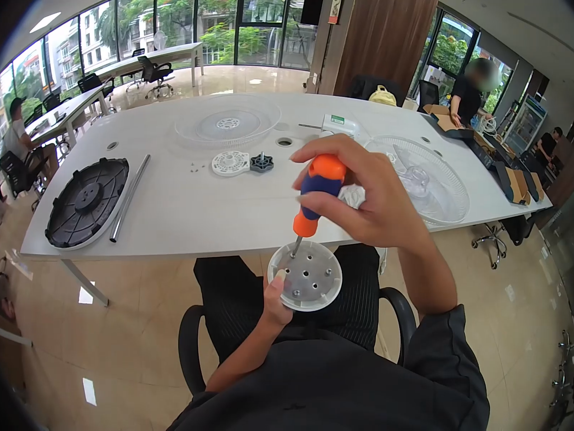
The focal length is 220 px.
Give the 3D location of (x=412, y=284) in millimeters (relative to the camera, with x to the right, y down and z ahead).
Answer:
(183, 101, 274)

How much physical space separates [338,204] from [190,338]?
502 mm

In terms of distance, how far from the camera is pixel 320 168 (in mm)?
162

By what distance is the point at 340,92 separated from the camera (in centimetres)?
202.4

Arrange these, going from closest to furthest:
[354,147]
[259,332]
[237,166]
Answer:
[354,147]
[259,332]
[237,166]

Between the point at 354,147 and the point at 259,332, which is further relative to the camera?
the point at 259,332

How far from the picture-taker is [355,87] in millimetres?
1342

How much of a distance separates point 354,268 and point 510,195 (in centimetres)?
121.9

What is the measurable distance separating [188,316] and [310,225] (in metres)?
0.46

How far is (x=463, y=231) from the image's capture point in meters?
1.74

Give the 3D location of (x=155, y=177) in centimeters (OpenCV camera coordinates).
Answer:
(-43.8, -12.6, 62.7)

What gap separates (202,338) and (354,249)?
20.25 inches

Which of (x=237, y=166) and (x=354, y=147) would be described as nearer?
(x=354, y=147)

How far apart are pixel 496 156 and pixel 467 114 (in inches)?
17.97

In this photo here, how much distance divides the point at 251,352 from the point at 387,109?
149.2 cm

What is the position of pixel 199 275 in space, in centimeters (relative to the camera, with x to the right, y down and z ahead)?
(-27.7, 18.5, 63.4)

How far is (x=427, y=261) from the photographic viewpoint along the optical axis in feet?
0.70

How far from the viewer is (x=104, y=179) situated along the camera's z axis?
59.9 cm

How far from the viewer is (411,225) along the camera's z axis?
180 mm

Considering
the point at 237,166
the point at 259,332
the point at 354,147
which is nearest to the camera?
the point at 354,147

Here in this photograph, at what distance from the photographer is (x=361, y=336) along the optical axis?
0.48 meters

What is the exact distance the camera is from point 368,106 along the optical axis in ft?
4.06
